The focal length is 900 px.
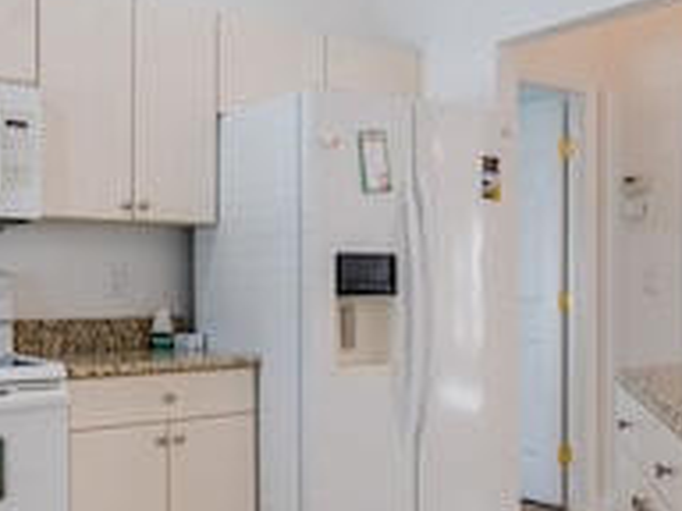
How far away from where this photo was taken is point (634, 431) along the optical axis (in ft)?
6.85

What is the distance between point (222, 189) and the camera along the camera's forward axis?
333 cm

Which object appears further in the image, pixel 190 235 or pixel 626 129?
pixel 626 129

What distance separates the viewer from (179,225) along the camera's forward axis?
3.47 m

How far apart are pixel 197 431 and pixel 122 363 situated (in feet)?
1.09

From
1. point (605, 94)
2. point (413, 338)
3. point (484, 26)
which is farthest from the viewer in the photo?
point (605, 94)

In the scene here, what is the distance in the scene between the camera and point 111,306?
346 cm

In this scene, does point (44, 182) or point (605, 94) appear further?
point (605, 94)

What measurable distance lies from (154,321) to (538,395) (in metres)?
2.06

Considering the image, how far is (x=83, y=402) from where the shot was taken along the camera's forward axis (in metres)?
2.82

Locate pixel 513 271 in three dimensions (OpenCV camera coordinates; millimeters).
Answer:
(655, 60, 3253)

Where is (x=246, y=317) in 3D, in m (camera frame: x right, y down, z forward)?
(-0.30, 0.22, 3.18)

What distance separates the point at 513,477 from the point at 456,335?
606mm

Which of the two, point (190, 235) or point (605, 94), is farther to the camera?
point (605, 94)

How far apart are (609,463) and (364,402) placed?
185 centimetres

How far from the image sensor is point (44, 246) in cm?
333

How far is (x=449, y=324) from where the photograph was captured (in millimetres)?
3077

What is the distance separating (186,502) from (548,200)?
7.80 ft

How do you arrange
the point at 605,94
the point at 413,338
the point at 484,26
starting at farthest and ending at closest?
the point at 605,94 > the point at 484,26 > the point at 413,338

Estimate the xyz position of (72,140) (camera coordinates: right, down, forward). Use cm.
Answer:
(-85, -38, 309)

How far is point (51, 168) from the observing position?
3.06 m

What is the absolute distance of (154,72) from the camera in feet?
10.6

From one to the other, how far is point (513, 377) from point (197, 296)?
1246 millimetres
